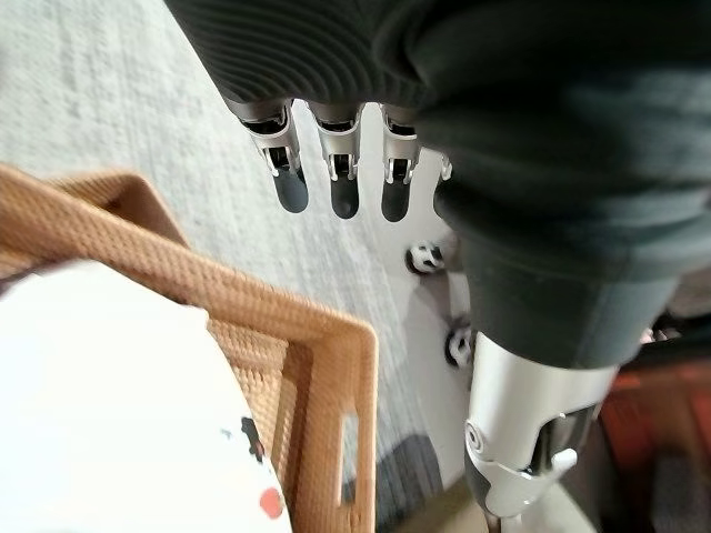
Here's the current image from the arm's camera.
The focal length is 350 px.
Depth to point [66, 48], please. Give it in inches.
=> 19.3
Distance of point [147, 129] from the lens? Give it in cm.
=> 54.9
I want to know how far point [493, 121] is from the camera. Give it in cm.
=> 6.0
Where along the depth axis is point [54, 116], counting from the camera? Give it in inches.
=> 17.8
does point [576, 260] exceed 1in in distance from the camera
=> Yes.
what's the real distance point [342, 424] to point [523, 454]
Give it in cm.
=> 30.8
